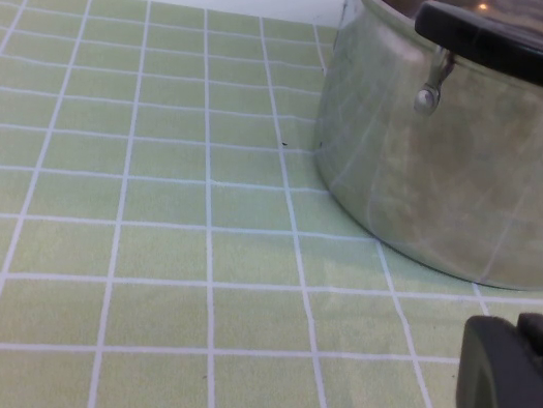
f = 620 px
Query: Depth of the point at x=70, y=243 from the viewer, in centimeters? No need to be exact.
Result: ~32 centimeters.
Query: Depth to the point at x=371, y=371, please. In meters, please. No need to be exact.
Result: ~0.29 meters.
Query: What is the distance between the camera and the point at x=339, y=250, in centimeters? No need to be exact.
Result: ~36 centimeters.
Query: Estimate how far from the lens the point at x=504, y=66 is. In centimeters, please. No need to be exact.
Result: ~22 centimeters.
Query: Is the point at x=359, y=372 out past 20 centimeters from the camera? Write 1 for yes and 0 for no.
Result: 1
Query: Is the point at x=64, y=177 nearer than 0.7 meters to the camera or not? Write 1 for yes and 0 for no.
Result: 1
